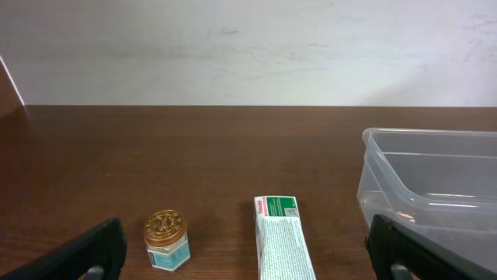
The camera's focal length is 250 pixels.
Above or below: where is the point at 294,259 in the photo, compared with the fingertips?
below
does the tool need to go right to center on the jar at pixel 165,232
no
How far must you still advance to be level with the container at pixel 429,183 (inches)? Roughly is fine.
8 inches
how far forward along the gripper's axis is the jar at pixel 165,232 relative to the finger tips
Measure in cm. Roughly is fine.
11 centimeters
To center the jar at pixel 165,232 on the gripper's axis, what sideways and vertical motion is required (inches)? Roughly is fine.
left 3 inches, down 4 inches
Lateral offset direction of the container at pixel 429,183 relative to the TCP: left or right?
right
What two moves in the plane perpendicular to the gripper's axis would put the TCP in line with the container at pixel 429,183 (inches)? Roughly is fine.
right 10 inches, down 5 inches
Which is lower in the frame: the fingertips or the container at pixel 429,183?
the fingertips
